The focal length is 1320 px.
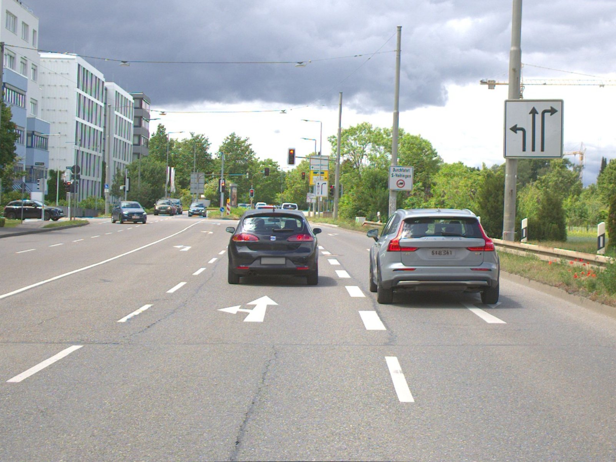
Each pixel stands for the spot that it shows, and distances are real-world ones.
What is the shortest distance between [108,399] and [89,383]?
99 cm

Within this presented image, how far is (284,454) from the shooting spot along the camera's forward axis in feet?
27.0

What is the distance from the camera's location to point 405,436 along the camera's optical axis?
8.82 m

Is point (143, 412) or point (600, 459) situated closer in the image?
point (600, 459)

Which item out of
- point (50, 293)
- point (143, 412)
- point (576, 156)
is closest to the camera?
point (143, 412)

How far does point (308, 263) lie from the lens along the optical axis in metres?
24.1

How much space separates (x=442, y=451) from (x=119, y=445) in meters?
2.04

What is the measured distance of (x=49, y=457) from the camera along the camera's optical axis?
7.88 meters

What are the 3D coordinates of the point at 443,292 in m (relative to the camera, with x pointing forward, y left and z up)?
(19.33, -1.98, -0.90)

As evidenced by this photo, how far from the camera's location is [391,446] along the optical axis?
8427mm

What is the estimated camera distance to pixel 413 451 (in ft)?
26.9

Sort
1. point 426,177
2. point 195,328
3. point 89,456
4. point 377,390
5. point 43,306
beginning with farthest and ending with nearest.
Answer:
1. point 426,177
2. point 43,306
3. point 195,328
4. point 377,390
5. point 89,456

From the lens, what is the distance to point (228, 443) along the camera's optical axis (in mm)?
8568

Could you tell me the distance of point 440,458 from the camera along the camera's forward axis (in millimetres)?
8081

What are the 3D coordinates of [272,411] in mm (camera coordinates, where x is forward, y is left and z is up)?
(9750, 265, -1325)

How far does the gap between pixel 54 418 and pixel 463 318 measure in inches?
374

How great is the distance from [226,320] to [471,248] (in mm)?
3844

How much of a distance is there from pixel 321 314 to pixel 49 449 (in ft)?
34.7

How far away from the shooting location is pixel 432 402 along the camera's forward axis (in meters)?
10.4

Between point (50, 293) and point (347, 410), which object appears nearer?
point (347, 410)

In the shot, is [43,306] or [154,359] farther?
[43,306]

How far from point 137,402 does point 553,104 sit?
82.0 ft

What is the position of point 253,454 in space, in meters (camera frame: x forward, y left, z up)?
(8.11, 0.33, -1.37)
